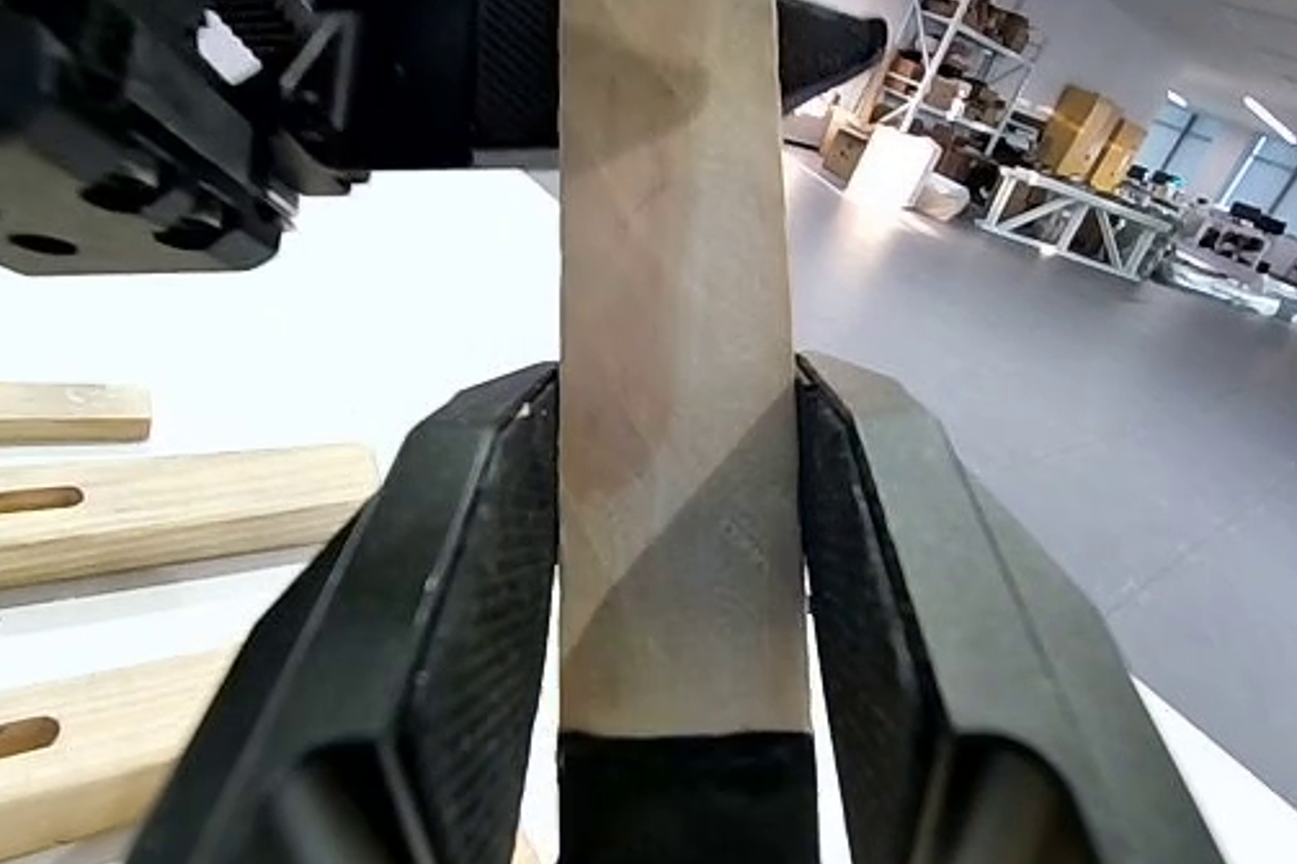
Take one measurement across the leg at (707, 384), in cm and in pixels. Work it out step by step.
True size ≈ 2.8 cm
Opposite edges: (560, 390), (792, 382)
Apparent size = sqrt((792 - 560)^2 + (390 - 382)^2) = 232 px
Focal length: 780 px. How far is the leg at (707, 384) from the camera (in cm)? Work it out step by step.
Depth = focal length * true size / apparent size = 780 * 2.8 / 232 = 9.4 cm
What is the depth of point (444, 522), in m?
0.066
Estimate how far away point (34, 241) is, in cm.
9.7
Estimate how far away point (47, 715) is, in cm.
18.6
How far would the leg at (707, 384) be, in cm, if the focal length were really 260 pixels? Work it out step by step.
Depth = focal length * true size / apparent size = 260 * 2.8 / 232 = 3.1 cm
